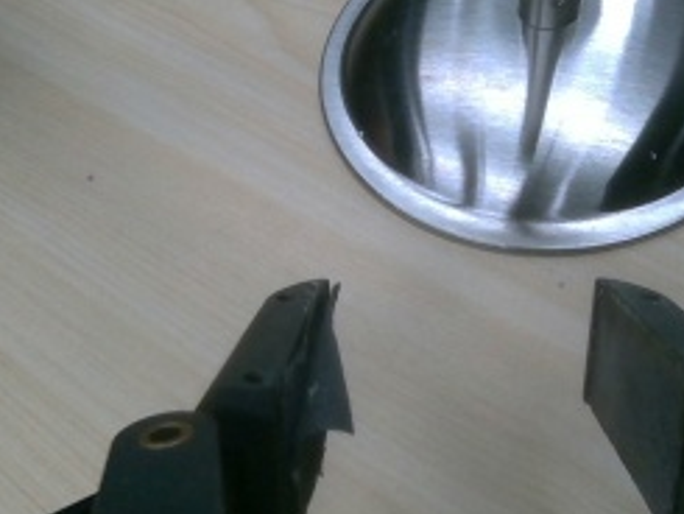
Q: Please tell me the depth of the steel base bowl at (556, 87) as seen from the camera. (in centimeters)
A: Approximately 18.6 centimeters.
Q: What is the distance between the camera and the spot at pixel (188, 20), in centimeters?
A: Approximately 23.8 centimeters.
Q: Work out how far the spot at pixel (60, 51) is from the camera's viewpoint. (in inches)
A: Approximately 9.6 inches.
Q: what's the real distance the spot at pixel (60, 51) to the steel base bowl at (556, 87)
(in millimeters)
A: Approximately 184 millimeters.
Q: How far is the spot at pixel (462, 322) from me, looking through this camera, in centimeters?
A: Approximately 16.0 centimeters.
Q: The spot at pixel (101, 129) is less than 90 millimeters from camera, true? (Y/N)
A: N.
